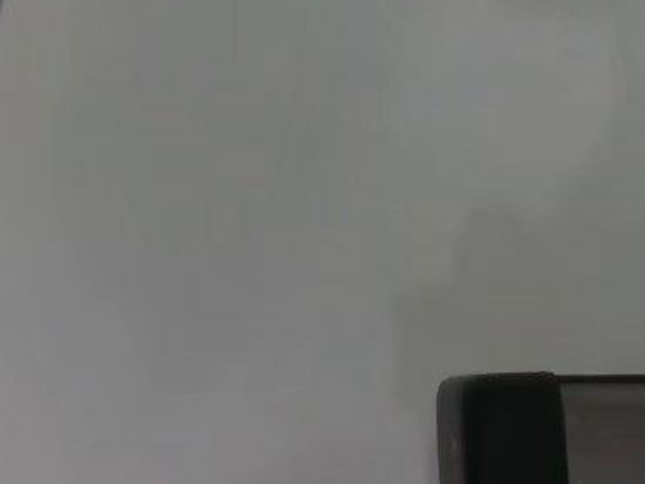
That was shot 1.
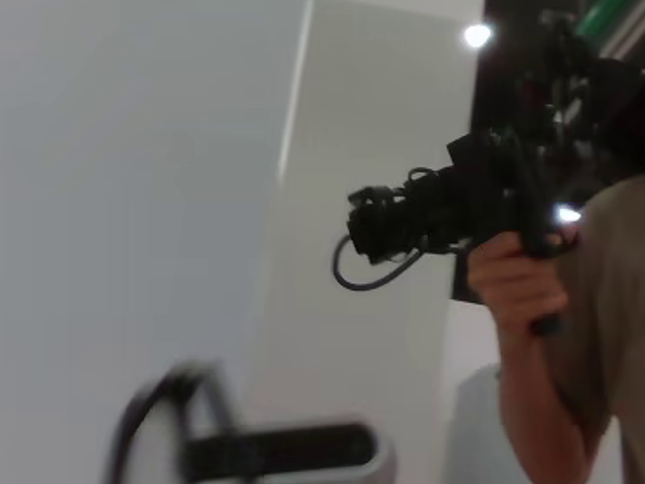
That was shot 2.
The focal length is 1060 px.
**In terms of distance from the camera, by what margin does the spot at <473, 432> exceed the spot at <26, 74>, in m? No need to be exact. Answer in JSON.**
{"answer_m": 2.14}

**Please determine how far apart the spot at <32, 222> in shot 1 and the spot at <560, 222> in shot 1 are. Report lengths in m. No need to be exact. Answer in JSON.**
{"answer_m": 0.19}

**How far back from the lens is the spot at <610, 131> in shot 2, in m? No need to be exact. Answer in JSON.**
{"answer_m": 1.23}

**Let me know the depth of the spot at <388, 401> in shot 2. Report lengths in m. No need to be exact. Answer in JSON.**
{"answer_m": 1.94}

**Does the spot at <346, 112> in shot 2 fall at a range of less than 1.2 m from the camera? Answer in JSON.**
{"answer": false}

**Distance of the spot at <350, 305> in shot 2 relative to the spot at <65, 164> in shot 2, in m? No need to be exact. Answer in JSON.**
{"answer_m": 1.16}

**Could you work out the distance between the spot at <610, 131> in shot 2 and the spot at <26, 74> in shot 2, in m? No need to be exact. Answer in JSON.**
{"answer_m": 0.67}

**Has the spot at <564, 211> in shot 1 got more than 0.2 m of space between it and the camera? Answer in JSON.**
{"answer": true}

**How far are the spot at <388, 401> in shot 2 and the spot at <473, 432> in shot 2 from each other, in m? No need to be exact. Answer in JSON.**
{"answer_m": 1.15}

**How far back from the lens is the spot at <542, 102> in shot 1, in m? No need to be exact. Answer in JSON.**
{"answer_m": 0.32}

